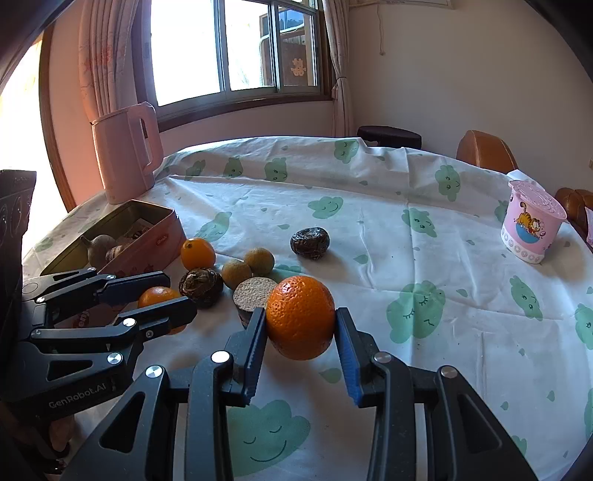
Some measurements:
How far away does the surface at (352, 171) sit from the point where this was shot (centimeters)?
about 33.0 centimeters

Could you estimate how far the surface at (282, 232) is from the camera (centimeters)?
about 25.5 centimeters

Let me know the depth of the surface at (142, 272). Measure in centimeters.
about 19.3 centimeters

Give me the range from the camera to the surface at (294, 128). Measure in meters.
about 1.711 meters

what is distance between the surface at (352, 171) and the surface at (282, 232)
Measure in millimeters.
about 164 millimeters

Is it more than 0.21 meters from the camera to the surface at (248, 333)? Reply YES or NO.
NO

